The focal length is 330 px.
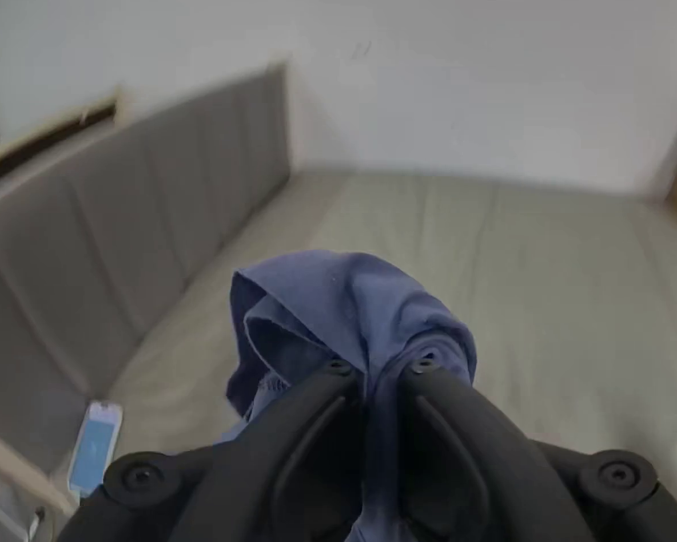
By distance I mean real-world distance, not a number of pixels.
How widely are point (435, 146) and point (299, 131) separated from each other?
1.616 feet

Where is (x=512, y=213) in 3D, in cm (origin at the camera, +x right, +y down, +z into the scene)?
(49.7, -15.4, 82.9)

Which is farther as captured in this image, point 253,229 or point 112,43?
point 112,43

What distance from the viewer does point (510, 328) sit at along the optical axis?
0.54 meters

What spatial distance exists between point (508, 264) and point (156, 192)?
2.464 feet

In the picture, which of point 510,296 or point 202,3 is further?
point 202,3

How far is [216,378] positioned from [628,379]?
70.1 cm

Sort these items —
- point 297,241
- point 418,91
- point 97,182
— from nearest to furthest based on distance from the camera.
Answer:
1. point 97,182
2. point 297,241
3. point 418,91

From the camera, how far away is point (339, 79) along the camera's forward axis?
3.086 ft

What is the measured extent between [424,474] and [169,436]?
496 millimetres

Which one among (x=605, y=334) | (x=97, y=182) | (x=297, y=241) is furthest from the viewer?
(x=297, y=241)

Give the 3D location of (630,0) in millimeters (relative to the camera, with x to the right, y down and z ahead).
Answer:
(891, -795, 458)

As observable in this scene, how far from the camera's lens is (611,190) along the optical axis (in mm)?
888

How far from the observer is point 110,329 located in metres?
0.48

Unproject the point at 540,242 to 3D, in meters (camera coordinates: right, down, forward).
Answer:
(0.509, -0.057, 0.719)

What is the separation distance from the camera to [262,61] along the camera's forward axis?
37.79 inches

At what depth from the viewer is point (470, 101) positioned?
87.1 centimetres

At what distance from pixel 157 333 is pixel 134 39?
127.2cm

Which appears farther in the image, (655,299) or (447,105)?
(447,105)

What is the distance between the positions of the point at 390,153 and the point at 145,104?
1120mm

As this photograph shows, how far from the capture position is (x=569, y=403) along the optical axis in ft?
1.32

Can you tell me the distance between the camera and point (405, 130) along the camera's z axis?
1.00 meters

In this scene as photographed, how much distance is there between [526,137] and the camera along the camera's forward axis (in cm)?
88.5
